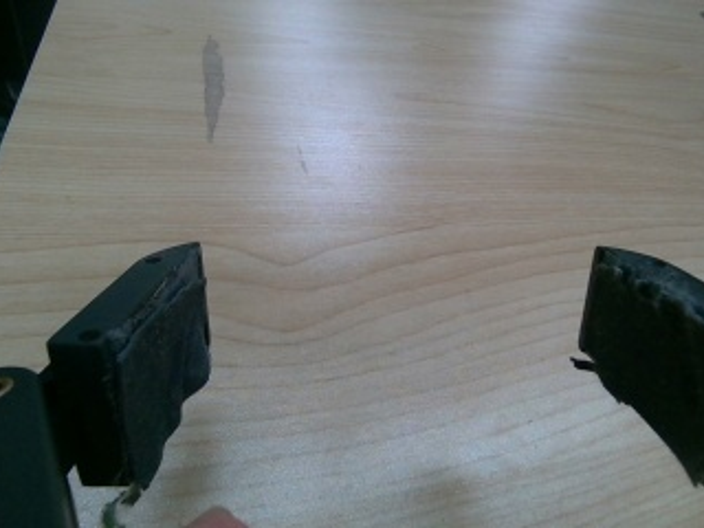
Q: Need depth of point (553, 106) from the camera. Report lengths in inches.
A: 10.3
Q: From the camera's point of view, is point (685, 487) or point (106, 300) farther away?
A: point (685, 487)
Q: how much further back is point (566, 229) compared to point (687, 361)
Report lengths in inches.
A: 4.7
